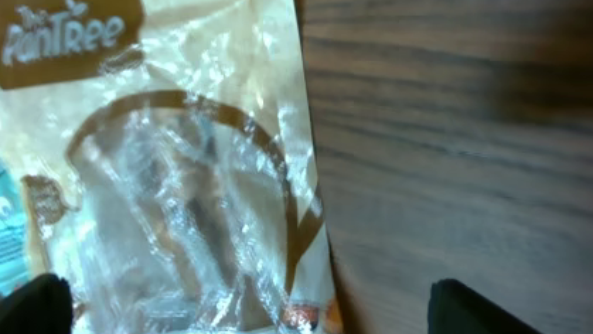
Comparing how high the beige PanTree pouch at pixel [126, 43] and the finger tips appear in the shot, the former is higher.
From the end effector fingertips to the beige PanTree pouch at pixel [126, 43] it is 83 millimeters.
